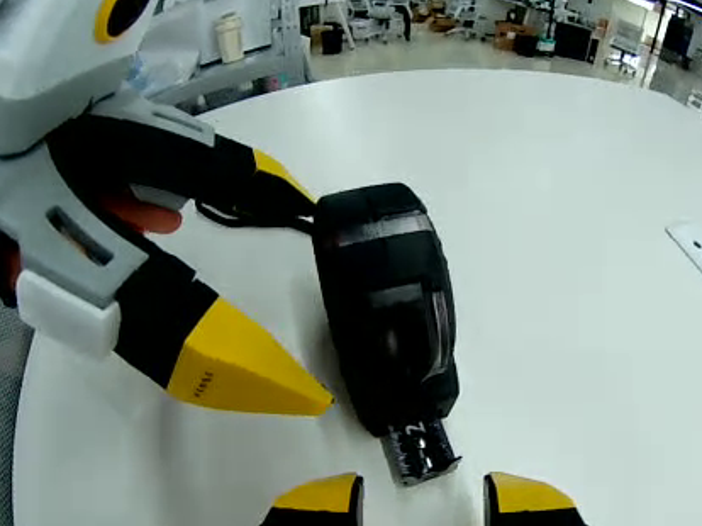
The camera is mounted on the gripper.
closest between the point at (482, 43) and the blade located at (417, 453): blade located at (417, 453)
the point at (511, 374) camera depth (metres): 0.16
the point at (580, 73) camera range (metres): 3.09
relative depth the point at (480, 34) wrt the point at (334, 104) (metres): 3.61
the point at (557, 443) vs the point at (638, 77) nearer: point at (557, 443)
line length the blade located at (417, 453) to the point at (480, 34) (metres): 5.36
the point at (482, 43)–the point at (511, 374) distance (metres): 5.09
